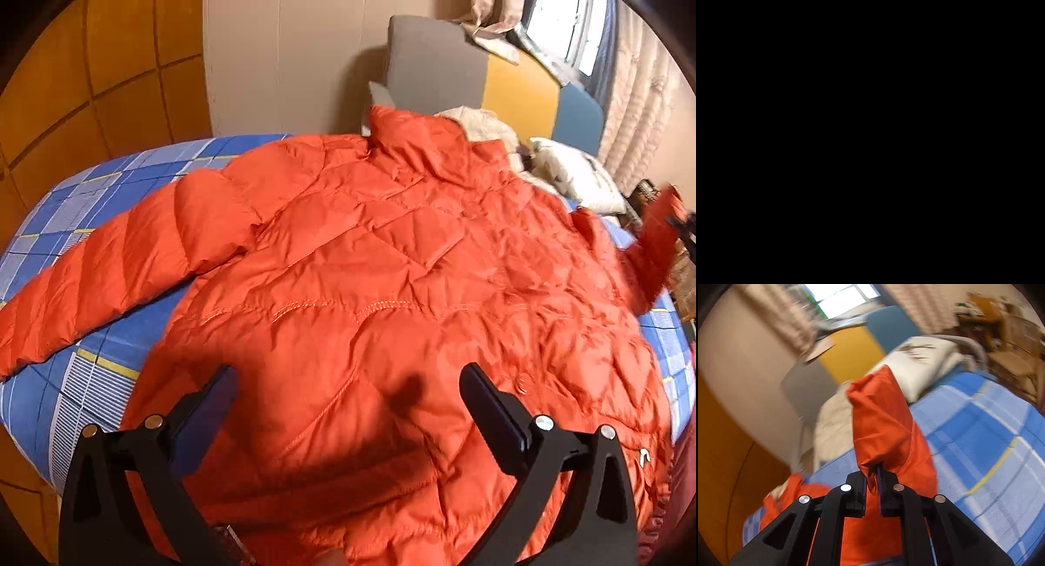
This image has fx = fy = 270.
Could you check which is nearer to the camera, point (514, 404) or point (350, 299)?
point (514, 404)
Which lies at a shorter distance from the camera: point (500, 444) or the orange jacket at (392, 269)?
point (500, 444)
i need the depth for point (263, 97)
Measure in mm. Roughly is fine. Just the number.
1082
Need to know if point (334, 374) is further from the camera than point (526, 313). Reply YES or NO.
NO
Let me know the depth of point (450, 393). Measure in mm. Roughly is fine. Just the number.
136
